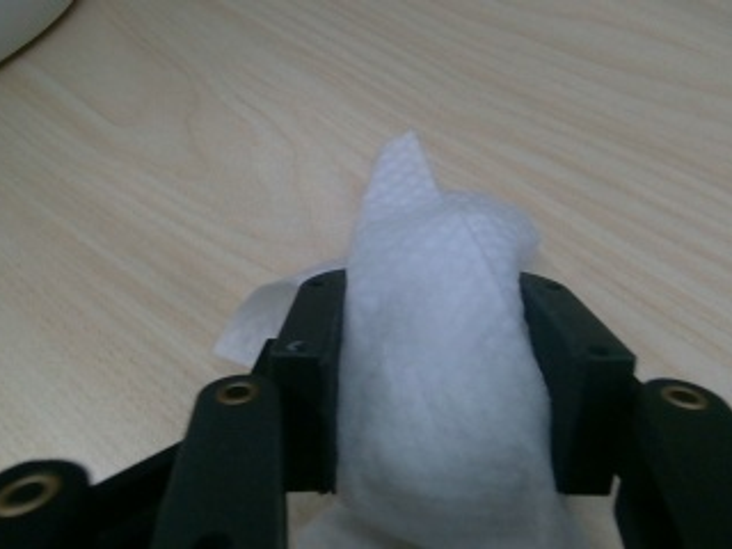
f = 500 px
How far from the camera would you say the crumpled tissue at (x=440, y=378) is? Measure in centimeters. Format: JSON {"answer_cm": 8}
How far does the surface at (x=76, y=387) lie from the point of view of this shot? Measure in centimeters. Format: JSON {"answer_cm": 11}
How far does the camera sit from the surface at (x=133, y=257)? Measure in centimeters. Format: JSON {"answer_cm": 12}
